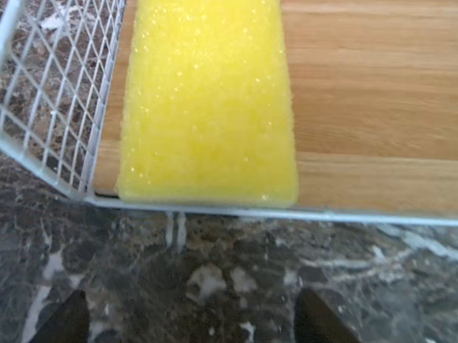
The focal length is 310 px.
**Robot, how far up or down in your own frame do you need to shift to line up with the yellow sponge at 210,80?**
up by 4.5 centimetres

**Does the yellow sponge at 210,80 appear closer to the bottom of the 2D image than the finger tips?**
no

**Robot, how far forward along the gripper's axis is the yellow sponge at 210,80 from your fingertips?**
~6.5 centimetres

